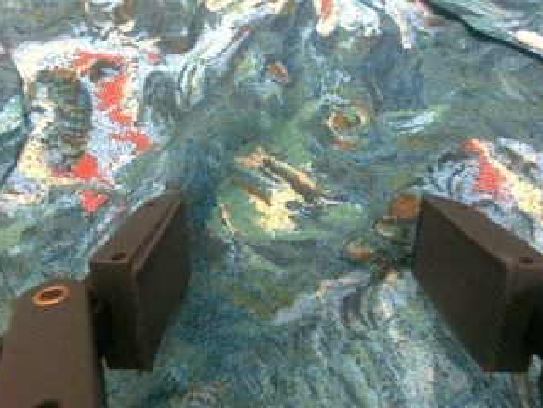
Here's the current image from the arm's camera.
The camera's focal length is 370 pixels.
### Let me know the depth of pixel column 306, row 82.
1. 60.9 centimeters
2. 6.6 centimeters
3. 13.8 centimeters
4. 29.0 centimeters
3

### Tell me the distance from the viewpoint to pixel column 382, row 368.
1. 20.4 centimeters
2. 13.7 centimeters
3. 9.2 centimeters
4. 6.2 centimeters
3

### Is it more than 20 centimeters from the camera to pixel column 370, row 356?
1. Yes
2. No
2

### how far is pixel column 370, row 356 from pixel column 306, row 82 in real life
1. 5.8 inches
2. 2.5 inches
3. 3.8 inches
3

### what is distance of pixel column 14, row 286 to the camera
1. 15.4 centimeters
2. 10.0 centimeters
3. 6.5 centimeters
2

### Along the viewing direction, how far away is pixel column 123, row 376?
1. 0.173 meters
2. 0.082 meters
2

